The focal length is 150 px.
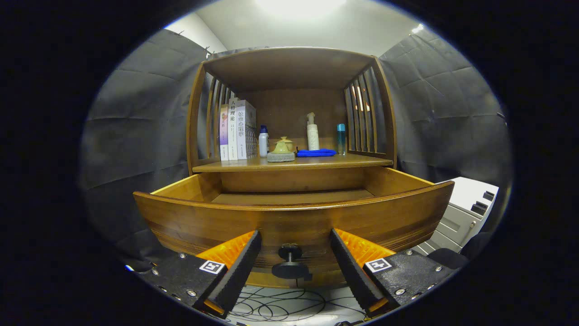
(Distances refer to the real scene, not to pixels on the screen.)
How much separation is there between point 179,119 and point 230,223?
102.2cm

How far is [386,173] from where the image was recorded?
0.31m

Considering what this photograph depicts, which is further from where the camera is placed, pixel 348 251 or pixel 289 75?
pixel 289 75

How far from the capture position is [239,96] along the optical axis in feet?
1.99

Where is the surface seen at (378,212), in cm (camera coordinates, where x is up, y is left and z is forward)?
(-5.4, -9.3, 13.6)

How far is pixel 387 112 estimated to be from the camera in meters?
0.31

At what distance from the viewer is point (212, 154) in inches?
17.37

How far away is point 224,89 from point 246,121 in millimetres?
207

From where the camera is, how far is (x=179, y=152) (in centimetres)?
74.0

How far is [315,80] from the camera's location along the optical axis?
0.51 m

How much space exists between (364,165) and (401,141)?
37.66 inches

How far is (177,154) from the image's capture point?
728mm

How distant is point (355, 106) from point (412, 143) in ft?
2.43

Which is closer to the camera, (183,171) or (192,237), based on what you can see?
(192,237)

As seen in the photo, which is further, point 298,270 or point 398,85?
point 398,85

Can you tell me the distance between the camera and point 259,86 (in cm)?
54.9

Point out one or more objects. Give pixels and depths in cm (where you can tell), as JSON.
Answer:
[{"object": "countertop", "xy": [362, 162], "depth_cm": 32.4}, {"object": "white pump bottle", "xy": [312, 132], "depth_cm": 56.4}, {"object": "dark round knob", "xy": [290, 262]}, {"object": "yellow teapot", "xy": [283, 146]}, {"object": "blue cap", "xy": [263, 129], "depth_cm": 53.2}, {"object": "blue tube", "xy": [341, 138], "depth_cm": 56.5}]

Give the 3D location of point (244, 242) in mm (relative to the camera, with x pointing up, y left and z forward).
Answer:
(-78, 45, 116)
